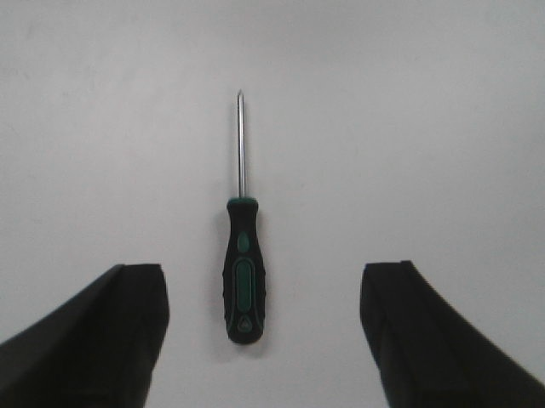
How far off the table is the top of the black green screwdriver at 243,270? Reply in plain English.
Its top is 33 millimeters up.
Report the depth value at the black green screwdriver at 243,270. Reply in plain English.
Maybe 304 millimeters.
